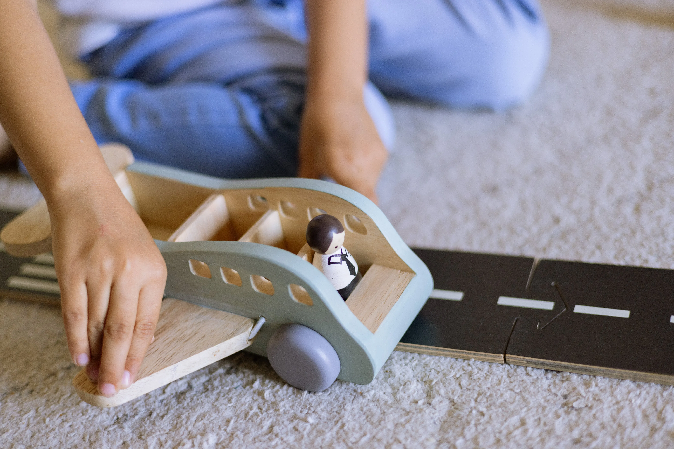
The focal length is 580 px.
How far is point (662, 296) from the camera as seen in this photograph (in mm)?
544

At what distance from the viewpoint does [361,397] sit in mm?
512

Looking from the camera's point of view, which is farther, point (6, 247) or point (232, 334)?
point (6, 247)

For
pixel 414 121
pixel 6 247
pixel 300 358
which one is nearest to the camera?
pixel 300 358

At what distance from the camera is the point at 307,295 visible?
1.55ft

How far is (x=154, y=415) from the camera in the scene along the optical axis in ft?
1.70

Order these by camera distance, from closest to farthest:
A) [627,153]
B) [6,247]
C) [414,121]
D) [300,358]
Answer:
[300,358] → [6,247] → [627,153] → [414,121]

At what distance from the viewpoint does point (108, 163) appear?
2.12 feet

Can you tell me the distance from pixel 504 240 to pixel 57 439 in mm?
519

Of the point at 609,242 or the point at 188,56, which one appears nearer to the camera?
the point at 609,242

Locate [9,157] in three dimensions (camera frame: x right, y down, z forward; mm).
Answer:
(-518, -107, 913)

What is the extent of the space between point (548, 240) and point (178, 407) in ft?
1.49

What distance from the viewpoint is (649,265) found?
617 mm

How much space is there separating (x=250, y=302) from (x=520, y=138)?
1.86 ft

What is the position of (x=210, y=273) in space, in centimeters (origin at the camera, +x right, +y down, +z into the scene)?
(-11, 4, 50)

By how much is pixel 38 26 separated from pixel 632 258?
0.65 metres

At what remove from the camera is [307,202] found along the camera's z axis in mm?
523

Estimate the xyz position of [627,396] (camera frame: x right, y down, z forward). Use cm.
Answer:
(24, 14, 48)

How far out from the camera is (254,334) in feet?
1.66

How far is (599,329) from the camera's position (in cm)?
52

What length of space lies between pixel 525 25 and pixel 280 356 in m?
0.76

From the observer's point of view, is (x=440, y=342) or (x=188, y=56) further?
(x=188, y=56)

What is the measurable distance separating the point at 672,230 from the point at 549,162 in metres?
0.20
